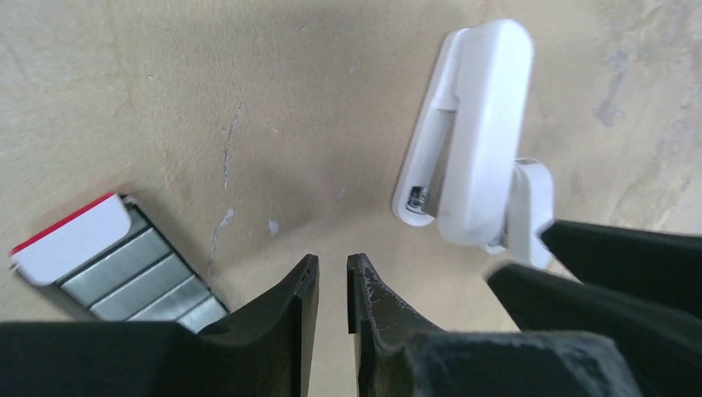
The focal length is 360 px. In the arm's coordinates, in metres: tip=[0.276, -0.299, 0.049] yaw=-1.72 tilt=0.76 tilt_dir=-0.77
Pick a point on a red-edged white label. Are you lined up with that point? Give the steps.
Red-edged white label: pixel (47, 256)
Going straight down, the gripper lands at: (307, 238)
Error right in the picture ≈ -0.095 m
Error up in the picture ≈ 0.015 m (as if seen from straight overhead; perspective puts the point's pixel below the landing spot)
Picture right, in the arm's axes = (cos(yaw), sin(yaw)) = (cos(-1.72), sin(-1.72)) = (-0.149, -0.989)
Picture up, in the arm's axes = (-sin(yaw), cos(yaw)) = (0.989, -0.149)
Move = error right × picture right + error up × picture up = -0.095 × (-0.149, -0.989) + 0.015 × (0.989, -0.149) = (0.029, 0.092) m
Target = tip + move = (0.276, -0.299) + (0.029, 0.092) = (0.305, -0.207) m
Length of the move = √(0.029² + 0.092²) = 0.096 m
Lined up (within 0.02 m)? 0.096 ≥ 0.02, so no
